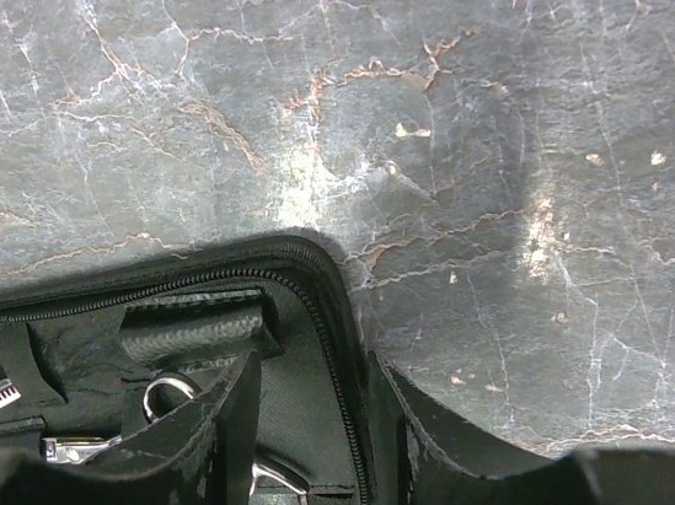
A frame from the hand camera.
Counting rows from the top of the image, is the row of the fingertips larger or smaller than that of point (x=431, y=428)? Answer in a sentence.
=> The row number is smaller for the fingertips.
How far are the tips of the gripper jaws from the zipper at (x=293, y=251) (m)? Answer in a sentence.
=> The separation between the fingertips and the zipper at (x=293, y=251) measures 0.035m.
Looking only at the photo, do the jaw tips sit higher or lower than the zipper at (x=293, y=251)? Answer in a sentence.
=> In the photo, the jaw tips appear lower than the zipper at (x=293, y=251).
